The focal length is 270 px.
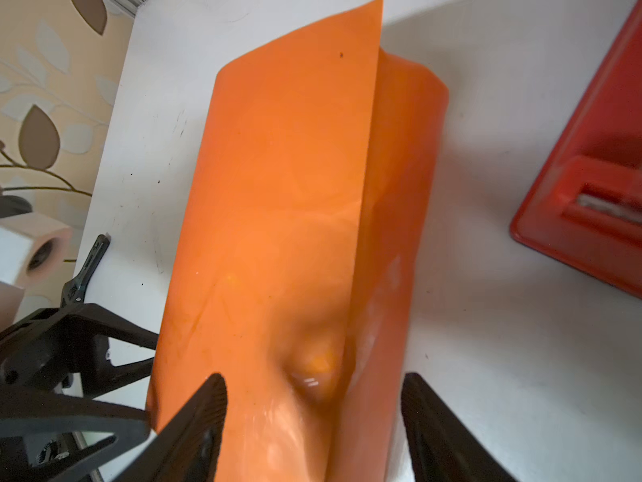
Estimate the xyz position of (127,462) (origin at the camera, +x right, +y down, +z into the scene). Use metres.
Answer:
(-0.231, 0.246, 0.320)

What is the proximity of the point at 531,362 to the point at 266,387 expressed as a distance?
0.395 feet

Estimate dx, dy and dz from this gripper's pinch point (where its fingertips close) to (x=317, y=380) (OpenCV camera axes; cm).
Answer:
(0.2, 0.2, 1.1)

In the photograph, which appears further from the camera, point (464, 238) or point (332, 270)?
point (464, 238)

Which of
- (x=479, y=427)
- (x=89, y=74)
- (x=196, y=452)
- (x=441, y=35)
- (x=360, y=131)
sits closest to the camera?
(x=196, y=452)

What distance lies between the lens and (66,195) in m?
0.557

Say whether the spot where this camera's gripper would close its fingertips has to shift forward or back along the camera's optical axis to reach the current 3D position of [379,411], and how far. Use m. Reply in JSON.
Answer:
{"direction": "forward", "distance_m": 0.032}

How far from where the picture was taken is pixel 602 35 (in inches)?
4.94

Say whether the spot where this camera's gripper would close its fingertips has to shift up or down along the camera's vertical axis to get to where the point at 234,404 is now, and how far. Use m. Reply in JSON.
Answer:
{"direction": "down", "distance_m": 0.024}

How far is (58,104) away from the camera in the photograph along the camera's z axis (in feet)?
1.717

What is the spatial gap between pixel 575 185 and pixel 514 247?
66 millimetres

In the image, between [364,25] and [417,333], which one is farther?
[417,333]

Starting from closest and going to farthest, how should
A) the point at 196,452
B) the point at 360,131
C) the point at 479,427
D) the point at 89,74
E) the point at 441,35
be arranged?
the point at 196,452, the point at 360,131, the point at 479,427, the point at 441,35, the point at 89,74

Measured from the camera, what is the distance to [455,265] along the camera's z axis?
0.488 ft

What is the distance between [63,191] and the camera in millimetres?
550

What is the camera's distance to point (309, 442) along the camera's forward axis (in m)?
0.105

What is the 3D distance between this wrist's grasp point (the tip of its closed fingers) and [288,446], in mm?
33

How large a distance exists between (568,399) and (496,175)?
0.099 m

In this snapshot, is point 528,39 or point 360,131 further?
point 528,39

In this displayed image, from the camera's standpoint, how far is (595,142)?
3.46 inches

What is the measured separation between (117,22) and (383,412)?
2.769ft

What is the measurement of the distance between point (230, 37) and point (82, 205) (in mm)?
519

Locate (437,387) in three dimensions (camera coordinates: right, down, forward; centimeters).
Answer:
(6.1, 7.2, 14.6)

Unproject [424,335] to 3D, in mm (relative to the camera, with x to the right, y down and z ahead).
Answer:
(57, 49, 153)

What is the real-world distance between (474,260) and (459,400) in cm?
6.7

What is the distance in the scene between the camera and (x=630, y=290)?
108mm

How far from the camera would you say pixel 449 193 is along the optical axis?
154mm
